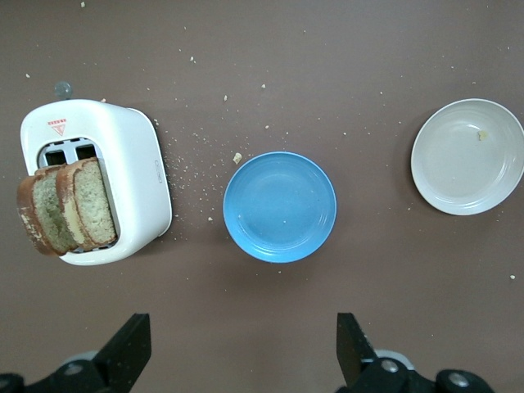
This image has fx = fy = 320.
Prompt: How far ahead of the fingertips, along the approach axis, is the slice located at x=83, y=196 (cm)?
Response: 20.7 centimeters

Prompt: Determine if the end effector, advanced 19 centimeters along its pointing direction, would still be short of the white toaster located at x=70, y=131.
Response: yes

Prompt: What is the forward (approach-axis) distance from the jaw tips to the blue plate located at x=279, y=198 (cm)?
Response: 41.3 centimeters

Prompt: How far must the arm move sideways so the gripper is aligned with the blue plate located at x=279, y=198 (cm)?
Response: 3.6 centimeters right

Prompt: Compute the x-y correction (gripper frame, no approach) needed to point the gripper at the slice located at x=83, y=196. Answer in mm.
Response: 202 millimeters left, 48 millimeters up

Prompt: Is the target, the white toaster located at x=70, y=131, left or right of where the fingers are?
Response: left

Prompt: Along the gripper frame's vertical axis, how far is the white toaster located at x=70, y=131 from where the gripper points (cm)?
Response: 12.9 centimeters up

